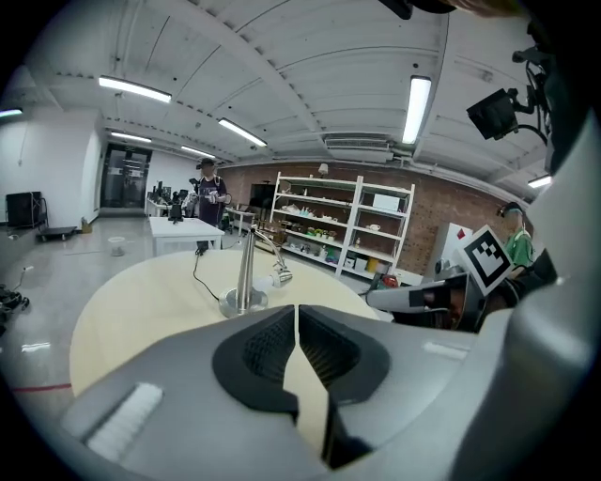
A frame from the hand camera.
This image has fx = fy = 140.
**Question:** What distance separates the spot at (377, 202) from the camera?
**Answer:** 2.42 meters

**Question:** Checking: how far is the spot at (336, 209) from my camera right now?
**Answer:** 3.33 meters

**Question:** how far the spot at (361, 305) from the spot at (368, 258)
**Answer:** 2.61 meters

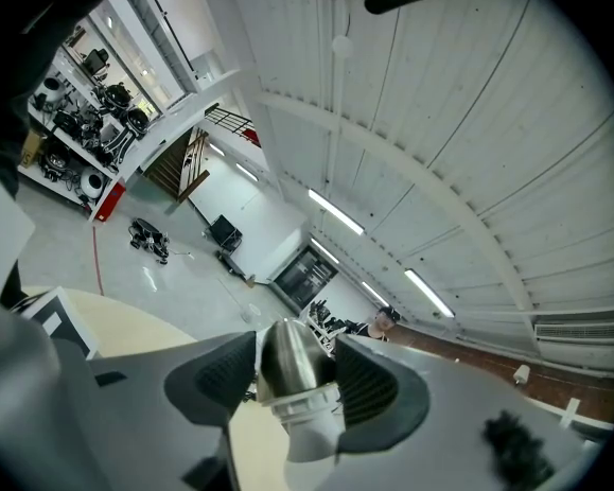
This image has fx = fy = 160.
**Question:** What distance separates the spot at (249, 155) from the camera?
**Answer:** 4.29 meters

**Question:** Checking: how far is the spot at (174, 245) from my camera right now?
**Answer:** 2.46 meters

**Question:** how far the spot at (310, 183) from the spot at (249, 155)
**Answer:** 2.28 meters

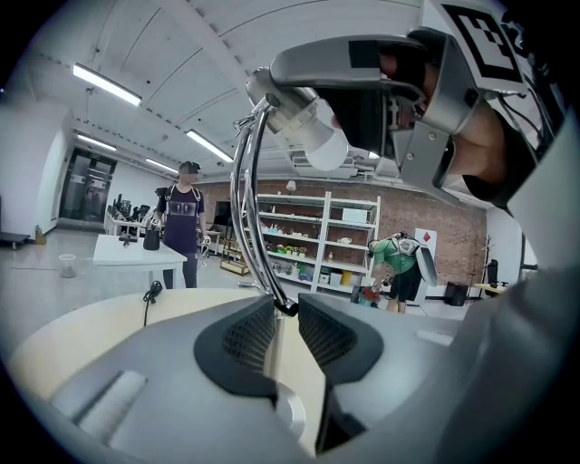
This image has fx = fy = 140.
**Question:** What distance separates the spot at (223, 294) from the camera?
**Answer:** 0.56 meters

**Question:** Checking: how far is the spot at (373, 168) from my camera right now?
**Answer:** 2.57 meters

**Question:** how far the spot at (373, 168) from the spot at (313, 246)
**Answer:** 2.28 meters

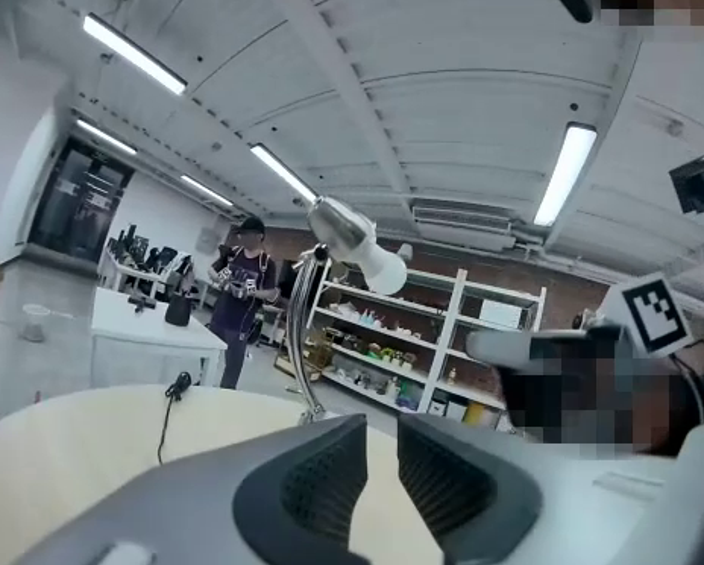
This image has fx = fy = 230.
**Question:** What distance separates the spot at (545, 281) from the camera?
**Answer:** 2.60 meters

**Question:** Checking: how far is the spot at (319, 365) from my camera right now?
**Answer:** 3.26 meters

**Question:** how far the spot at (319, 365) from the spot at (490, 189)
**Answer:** 3.28 meters

